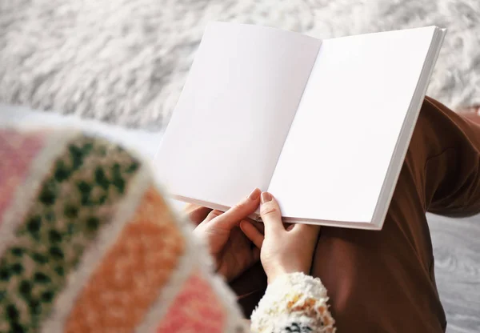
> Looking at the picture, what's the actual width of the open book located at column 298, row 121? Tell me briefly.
270 millimeters, roughly.
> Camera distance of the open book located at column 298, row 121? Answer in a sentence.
The camera is 766 millimeters from the open book located at column 298, row 121.
